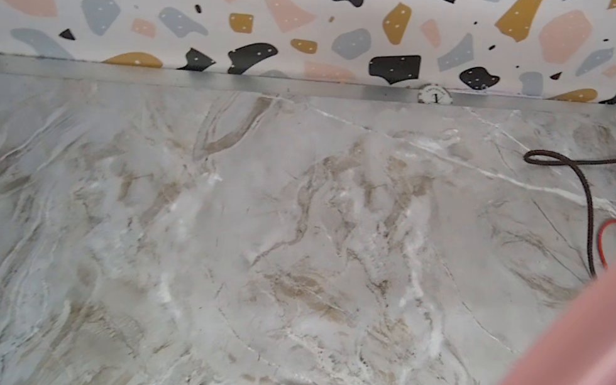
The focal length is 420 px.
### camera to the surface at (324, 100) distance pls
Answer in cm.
That's 43.9 cm.

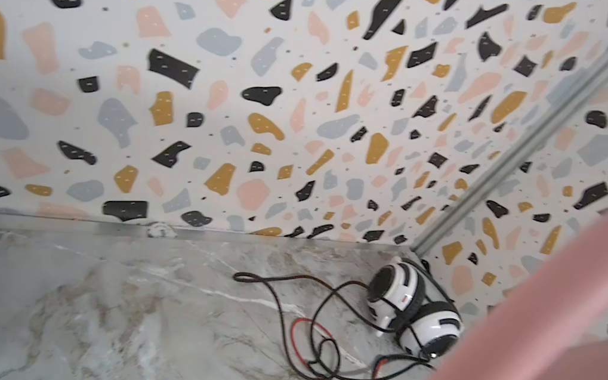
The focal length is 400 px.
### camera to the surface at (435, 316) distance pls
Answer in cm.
That's 59.6 cm.

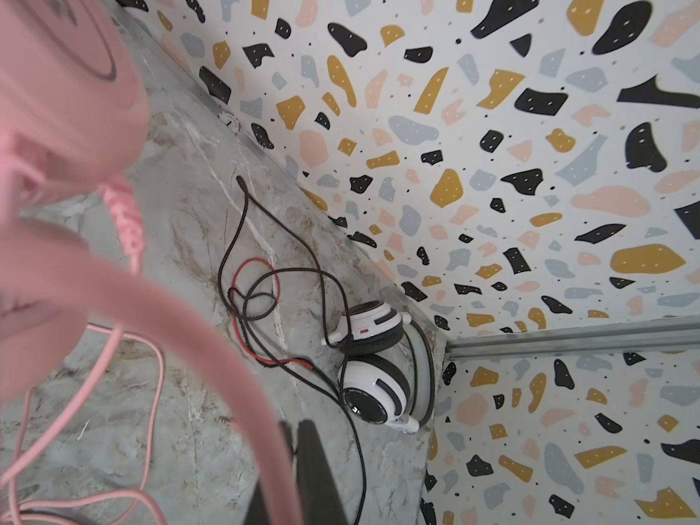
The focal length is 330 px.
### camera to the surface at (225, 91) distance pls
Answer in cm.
That's 48.7 cm.

